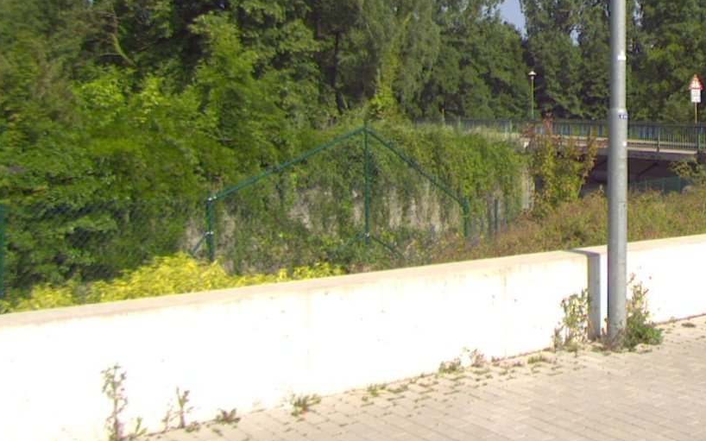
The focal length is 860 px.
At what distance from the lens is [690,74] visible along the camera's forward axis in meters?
50.8

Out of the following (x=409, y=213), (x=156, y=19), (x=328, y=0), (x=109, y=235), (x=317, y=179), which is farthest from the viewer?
(x=328, y=0)

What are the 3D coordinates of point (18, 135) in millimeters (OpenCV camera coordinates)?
(-6728, -1768, 19179)

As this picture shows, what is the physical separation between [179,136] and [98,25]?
29013mm

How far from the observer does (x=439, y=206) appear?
98.9ft

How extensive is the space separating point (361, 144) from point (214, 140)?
15.0ft

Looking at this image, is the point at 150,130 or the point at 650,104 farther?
the point at 650,104

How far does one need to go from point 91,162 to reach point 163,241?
2526 millimetres

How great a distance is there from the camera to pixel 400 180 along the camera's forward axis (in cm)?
2801

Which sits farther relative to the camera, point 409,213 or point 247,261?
point 409,213

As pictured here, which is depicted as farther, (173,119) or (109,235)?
(173,119)

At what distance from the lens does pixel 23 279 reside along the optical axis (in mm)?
19852

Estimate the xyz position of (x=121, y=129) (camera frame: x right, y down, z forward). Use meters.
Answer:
(-5.22, -2.07, 21.06)

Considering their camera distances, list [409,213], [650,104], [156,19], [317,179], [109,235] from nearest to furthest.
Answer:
[109,235], [317,179], [409,213], [156,19], [650,104]

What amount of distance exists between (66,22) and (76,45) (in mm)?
5774

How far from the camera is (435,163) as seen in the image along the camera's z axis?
29451 millimetres

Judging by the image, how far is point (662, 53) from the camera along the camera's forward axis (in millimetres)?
62858

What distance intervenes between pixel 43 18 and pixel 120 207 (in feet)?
110

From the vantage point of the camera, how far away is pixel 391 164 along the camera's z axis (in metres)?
26.9

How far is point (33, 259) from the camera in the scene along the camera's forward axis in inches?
753

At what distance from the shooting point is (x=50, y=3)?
51.0 metres

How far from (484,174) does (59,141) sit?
55.0ft

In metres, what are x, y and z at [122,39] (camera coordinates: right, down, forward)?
(-13.21, -10.35, 52.88)
